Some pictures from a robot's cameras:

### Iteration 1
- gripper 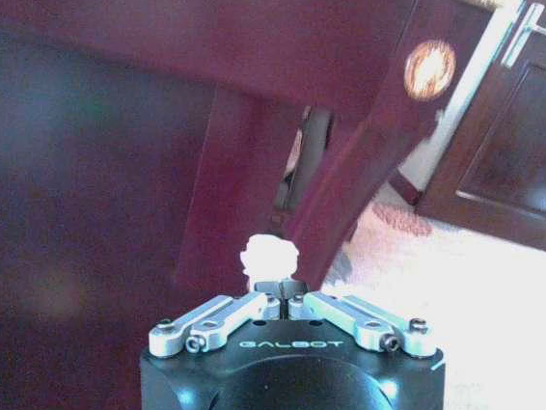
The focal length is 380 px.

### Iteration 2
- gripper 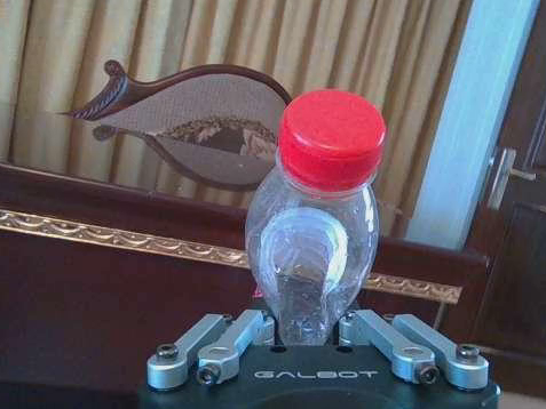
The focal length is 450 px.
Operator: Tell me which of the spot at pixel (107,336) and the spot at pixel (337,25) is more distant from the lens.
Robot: The spot at pixel (337,25).
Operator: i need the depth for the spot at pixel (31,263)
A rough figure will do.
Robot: Approx. 28 centimeters.
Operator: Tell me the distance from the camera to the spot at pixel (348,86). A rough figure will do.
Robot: Approx. 250 centimeters.
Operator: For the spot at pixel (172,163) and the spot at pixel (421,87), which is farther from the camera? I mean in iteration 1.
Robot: The spot at pixel (172,163).
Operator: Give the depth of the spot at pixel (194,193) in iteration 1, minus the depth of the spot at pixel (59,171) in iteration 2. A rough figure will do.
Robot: 51 centimeters.
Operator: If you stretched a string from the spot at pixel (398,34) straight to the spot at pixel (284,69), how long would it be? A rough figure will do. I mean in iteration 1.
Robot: Approx. 10 centimeters.
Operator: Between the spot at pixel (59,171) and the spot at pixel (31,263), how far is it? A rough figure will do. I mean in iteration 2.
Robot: Approx. 6 centimeters.
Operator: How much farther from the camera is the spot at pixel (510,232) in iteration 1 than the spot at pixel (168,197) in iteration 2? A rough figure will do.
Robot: 169 centimeters.
